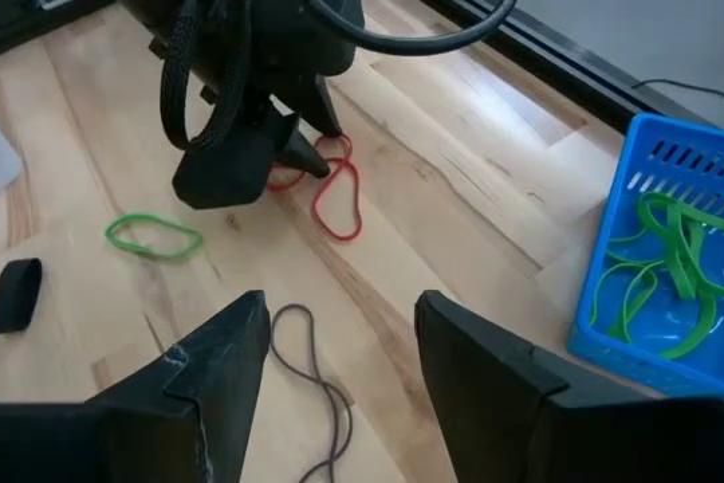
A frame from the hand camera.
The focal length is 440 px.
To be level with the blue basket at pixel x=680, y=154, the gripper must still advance 0.162 m.
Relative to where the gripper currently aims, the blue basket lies 0.211 m to the right and 0.011 m up.
